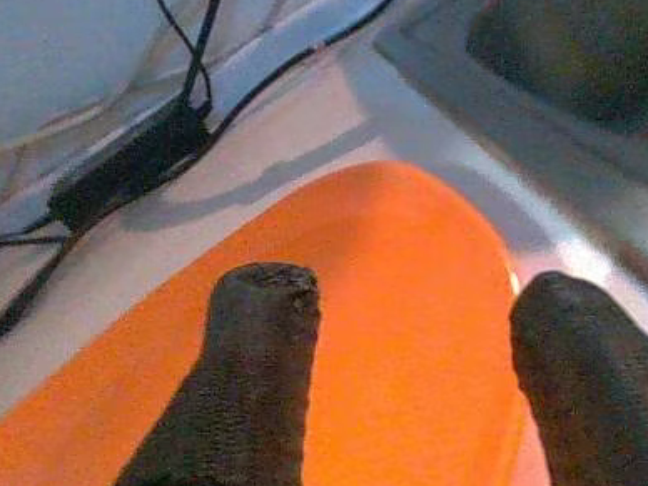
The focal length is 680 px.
<question>How far into the scene is the spot at pixel column 376, row 14, counting from the camera?</question>
<answer>The depth of the spot at pixel column 376, row 14 is 547 millimeters.</answer>
<question>From the camera, how far is the spot at pixel column 341, row 217?</question>
<answer>The range from the camera to the spot at pixel column 341, row 217 is 266 millimeters.</answer>
<question>Which has the larger depth value, the spot at pixel column 65, row 186 or the spot at pixel column 394, row 124?</question>
<answer>Depth comparison of the spot at pixel column 65, row 186 and the spot at pixel column 394, row 124: the farther is the spot at pixel column 65, row 186.</answer>
